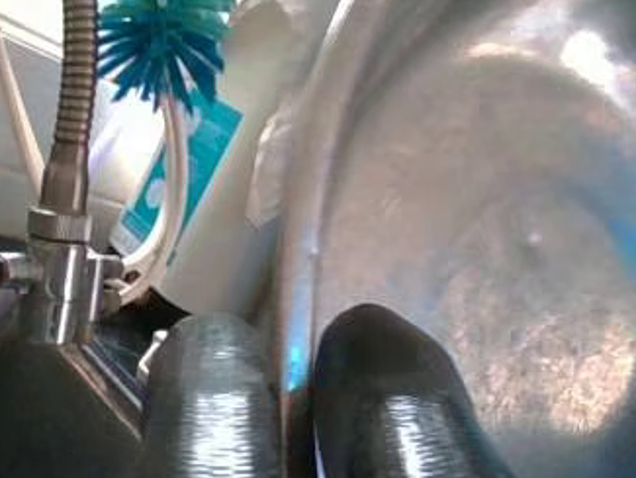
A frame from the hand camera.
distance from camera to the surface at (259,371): 8cm
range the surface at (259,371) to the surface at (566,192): 11cm
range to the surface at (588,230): 18cm
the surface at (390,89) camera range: 14cm
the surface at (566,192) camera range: 17cm
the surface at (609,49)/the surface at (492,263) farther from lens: The surface at (609,49)
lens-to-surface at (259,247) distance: 46cm
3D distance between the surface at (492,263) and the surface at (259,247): 32cm
